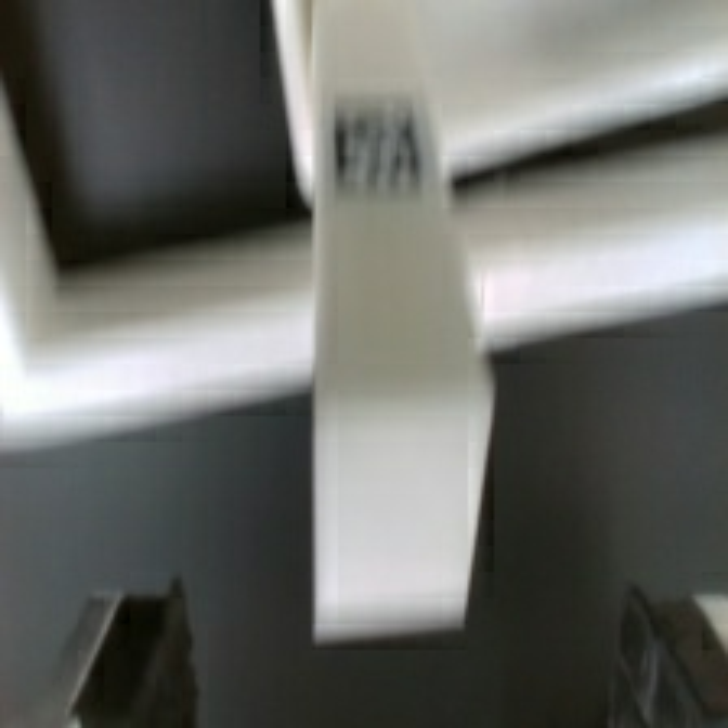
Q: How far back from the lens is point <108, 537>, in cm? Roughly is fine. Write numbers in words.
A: twenty-nine centimetres
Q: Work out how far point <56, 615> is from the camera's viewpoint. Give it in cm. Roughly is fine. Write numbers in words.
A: thirty-one centimetres
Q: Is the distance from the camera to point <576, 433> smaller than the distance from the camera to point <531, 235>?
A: nope
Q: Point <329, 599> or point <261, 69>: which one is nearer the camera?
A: point <329, 599>
